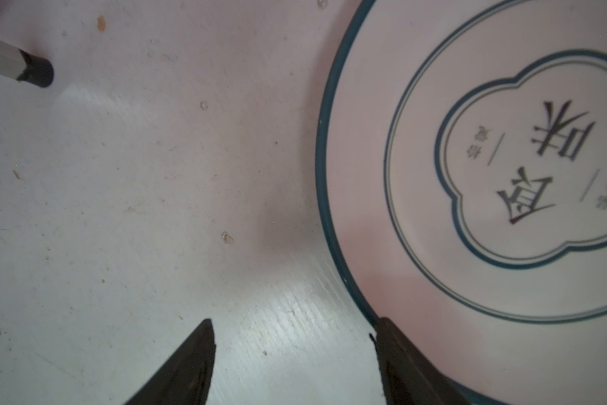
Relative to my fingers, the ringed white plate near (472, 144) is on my right.
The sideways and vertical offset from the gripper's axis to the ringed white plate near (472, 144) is 83 mm to the right and 63 mm up.
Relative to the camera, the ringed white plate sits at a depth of 102 mm.
